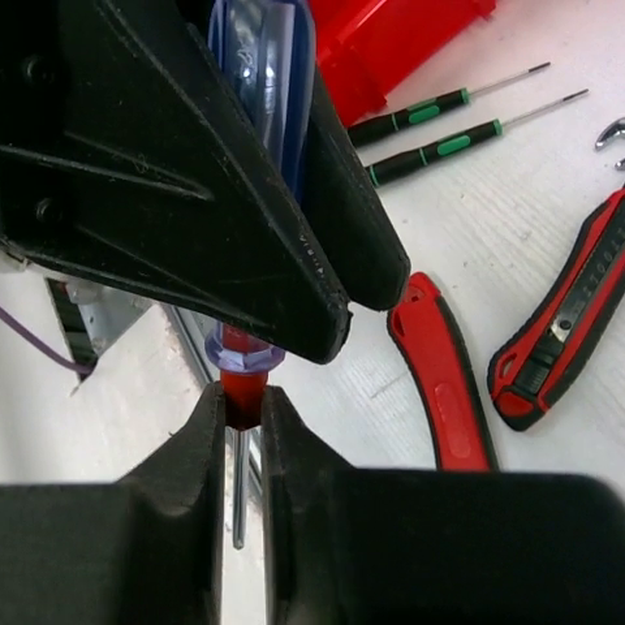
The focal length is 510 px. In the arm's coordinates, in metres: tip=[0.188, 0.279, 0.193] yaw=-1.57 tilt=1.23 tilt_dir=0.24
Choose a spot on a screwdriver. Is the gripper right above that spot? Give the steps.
Screwdriver: pixel (376, 129)
Spot straight below the gripper: (427, 437)
Error right in the image ≈ -0.011 m
Error up in the image ≈ 0.219 m
Image right, in the arm's axes = (cos(yaw), sin(yaw)) = (cos(-1.57), sin(-1.57)) = (0.001, -1.000)
Image up, in the arm's axes = (-sin(yaw), cos(yaw)) = (1.000, 0.001)
Move = error right × image right + error up × image up = -0.011 × (0.001, -1.000) + 0.219 × (1.000, 0.001) = (0.219, 0.011) m
New position = tip + move = (0.188, 0.279) + (0.219, 0.011) = (0.407, 0.290) m
Distance to move = √(0.219² + 0.011²) = 0.219 m
Lined up (within 0.02 m)? 0.219 ≥ 0.02, so no
